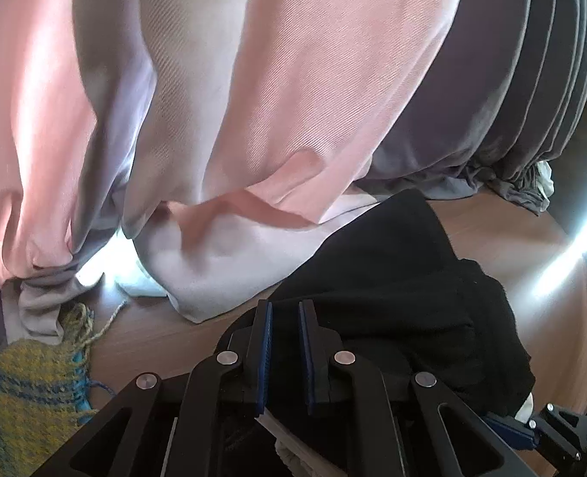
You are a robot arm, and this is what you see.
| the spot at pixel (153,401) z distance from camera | 5.7 centimeters. |
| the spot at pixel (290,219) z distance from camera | 32.5 centimeters. |
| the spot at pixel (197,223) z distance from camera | 30.6 centimeters. |
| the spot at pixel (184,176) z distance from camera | 14.7 centimeters. |
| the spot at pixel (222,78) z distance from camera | 12.4 centimeters. |
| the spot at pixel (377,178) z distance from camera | 37.0 centimeters. |
